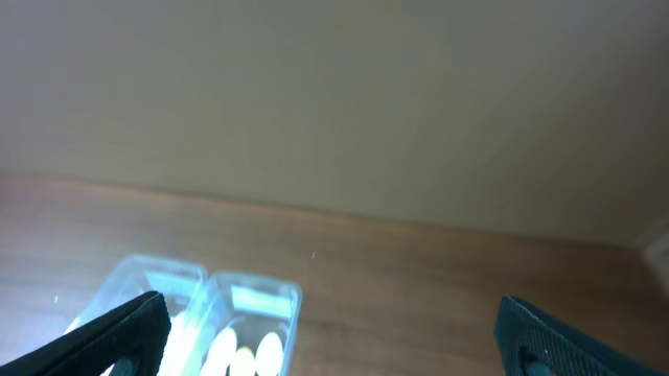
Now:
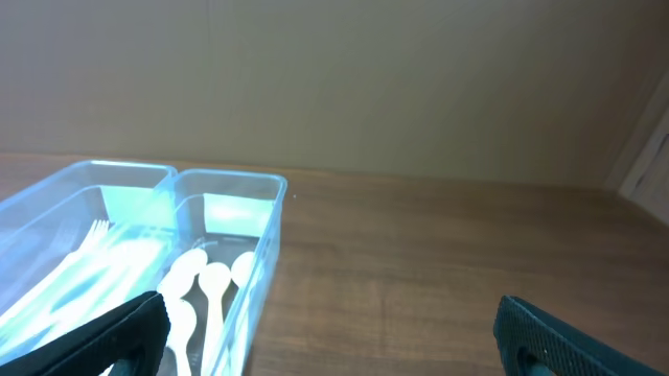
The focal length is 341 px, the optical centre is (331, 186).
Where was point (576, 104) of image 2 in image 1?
[611, 179]
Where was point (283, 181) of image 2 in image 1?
[299, 290]
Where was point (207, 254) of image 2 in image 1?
[236, 335]
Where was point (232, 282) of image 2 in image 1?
[256, 374]
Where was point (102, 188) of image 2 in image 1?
[147, 274]
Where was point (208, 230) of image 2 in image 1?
[236, 307]
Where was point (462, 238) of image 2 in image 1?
[463, 318]
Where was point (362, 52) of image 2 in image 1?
[384, 124]
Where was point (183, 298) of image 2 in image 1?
out of view
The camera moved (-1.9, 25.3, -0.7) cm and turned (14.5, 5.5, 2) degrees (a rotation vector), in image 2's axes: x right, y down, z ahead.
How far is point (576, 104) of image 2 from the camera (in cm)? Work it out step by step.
Same point in image 1: (611, 179)
Lens distortion: small
Without the rotation = (611, 179) rotated by (-14.5, -5.5, -2) degrees = (567, 255)
Shift in y = 255 - 104 = 151 px
Pixels from centre = 255 - 186 = 69 px
Depth = (focal length · move down - pixels from centre · move ahead) / shift = (341 · 25.3 - 69 · (-0.7)) / 151 = (8627.3 - (-48.3)) / 151 = 8675.6 / 151 = 57.5 cm
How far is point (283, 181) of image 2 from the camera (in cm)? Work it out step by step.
Same point in image 1: (299, 290)
Lens distortion: small
Without the rotation = (299, 290) rotated by (-14.5, -5.5, -2) degrees = (265, 399)
Shift in y = 399 - 181 = 218 px
Pixels from centre = 399 - 186 = 213 px
Depth = (focal length · move down - pixels from centre · move ahead) / shift = (341 · 25.3 - 213 · (-0.7)) / 218 = (8627.3 - (-149.1)) / 218 = 8776.4 / 218 = 40.3 cm
